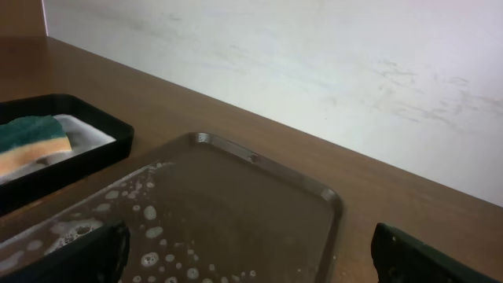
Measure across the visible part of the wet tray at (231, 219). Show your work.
Physical span ≈ 39.7 cm
Opposite edges: (34, 207), (341, 207)
Apparent span = 341 - 34 = 307 px
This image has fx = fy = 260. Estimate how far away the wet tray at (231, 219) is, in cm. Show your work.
Depth = focal length * physical span / apparent span = 260 * 39.7 / 307 = 33.6 cm
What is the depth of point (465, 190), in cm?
54.1
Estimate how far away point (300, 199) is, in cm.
39.9
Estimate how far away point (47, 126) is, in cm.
36.5
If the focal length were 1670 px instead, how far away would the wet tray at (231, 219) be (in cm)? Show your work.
Depth = focal length * physical span / apparent span = 1670 * 39.7 / 307 = 216.0 cm
